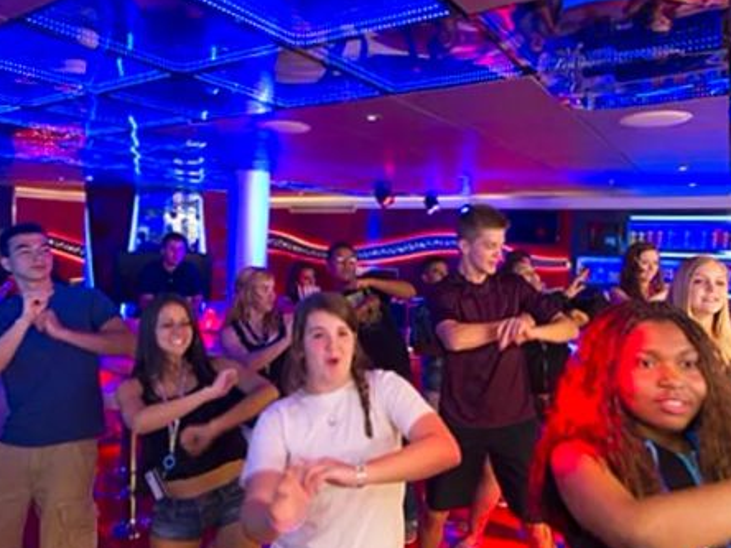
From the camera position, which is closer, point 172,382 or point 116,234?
point 172,382

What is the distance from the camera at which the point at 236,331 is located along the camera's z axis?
325 centimetres

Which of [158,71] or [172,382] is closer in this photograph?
[172,382]

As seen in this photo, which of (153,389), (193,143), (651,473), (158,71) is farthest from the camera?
(193,143)

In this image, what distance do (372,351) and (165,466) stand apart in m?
1.33

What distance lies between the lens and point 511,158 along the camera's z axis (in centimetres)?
578

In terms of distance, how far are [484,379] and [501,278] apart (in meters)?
0.48

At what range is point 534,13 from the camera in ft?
7.79

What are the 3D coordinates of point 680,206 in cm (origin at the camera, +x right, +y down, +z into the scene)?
(490, -105, 890)

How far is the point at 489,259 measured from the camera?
8.59 feet

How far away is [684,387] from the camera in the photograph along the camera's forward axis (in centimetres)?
123

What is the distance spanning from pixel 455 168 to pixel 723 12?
423cm

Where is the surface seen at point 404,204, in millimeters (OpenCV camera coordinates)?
(789, -1396, 11681)

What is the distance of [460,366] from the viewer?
2.67 metres

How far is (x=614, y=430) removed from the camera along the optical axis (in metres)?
1.22

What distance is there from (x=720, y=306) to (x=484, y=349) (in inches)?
42.6

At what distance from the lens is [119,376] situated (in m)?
5.98

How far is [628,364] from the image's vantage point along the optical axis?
4.09 feet

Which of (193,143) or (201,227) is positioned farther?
(201,227)

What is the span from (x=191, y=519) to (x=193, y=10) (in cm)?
205

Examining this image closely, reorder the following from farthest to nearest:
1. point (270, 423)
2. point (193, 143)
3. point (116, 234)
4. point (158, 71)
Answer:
point (116, 234) > point (193, 143) > point (158, 71) > point (270, 423)

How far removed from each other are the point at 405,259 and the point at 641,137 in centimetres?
745

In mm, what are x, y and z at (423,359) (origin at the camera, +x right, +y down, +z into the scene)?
(430, 620, 4252)
